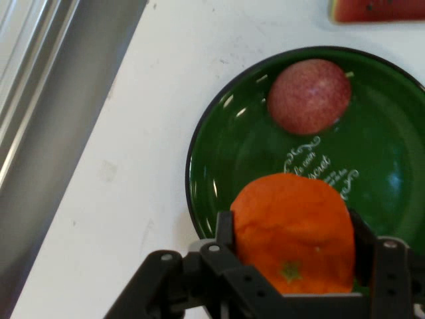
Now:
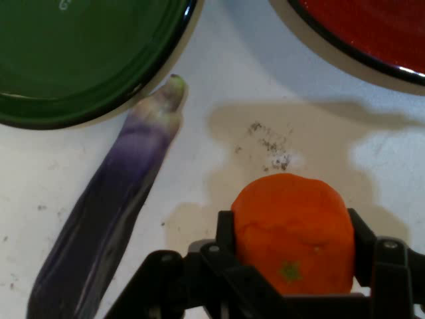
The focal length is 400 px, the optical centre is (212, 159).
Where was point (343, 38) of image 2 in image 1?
out of view
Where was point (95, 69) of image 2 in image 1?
hidden
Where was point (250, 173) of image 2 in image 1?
out of view
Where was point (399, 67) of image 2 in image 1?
out of view
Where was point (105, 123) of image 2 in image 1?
hidden
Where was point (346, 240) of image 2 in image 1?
moved
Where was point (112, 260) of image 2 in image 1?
out of view
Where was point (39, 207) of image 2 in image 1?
out of view
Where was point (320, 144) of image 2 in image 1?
out of view
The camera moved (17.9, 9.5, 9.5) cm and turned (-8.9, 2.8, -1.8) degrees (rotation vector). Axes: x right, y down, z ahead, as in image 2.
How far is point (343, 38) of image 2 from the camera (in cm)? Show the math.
Same point in image 1: out of view, so can't triangulate
Depth by eye ≈ 21.5 cm
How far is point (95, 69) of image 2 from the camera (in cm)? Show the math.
Same point in image 1: hidden, so can't triangulate
Depth by eye ≈ 27.0 cm
